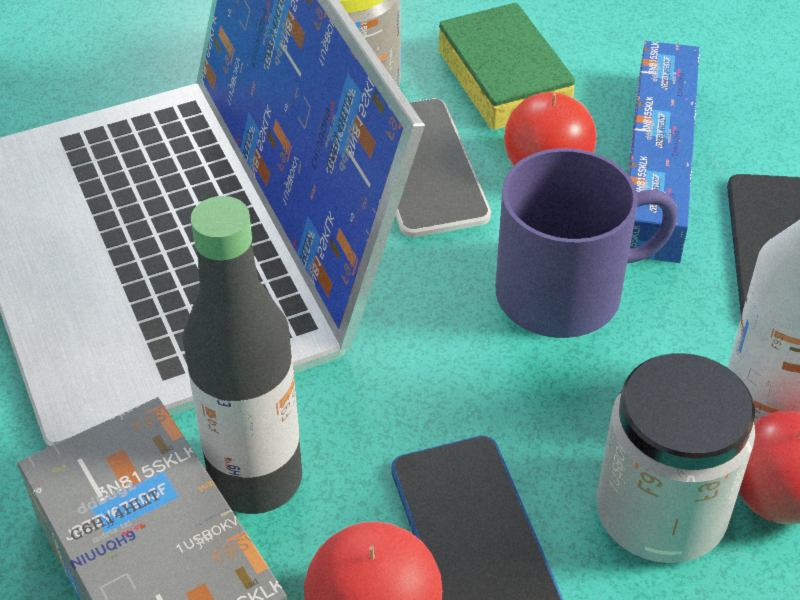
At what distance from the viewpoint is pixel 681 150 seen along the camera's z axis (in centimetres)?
103.9

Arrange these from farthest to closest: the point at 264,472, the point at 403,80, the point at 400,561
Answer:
1. the point at 403,80
2. the point at 264,472
3. the point at 400,561

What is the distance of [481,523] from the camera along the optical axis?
85.8 cm

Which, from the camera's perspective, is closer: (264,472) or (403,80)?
(264,472)

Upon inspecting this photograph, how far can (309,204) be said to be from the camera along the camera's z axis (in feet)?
3.17

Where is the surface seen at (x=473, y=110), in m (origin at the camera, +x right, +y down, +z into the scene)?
(0.059, -0.153, 1.128)

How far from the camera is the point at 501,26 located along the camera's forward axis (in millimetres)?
1151

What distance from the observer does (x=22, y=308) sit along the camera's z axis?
3.185ft

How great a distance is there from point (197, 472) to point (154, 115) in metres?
0.38

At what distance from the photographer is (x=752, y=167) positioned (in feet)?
3.55

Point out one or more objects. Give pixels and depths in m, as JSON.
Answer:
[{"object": "laptop", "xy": [139, 183], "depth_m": 1.054}, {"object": "jar", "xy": [675, 457], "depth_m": 0.770}]

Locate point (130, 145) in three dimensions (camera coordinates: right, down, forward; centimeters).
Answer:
(-20.8, -11.9, 108.1)

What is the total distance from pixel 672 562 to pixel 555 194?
0.912 feet

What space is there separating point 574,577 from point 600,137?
1.310 feet

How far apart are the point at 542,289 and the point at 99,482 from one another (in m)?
0.32

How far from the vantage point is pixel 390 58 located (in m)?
1.10

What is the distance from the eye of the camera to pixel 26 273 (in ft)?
3.26

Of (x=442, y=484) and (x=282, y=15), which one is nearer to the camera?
(x=442, y=484)
